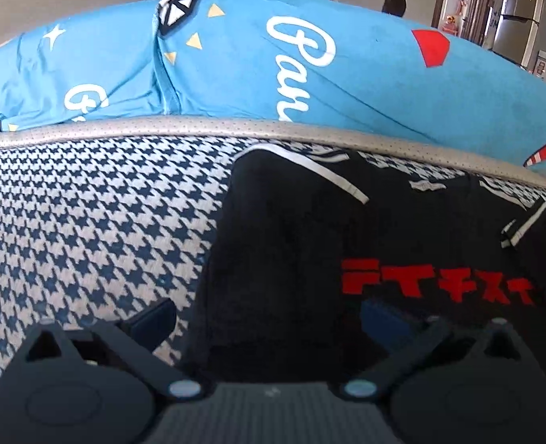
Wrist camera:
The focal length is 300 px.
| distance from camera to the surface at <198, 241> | 23.0 centimetres |
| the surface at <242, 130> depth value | 33.8 centimetres |
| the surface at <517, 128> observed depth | 33.4 centimetres |
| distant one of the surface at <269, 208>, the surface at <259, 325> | The surface at <269, 208> |
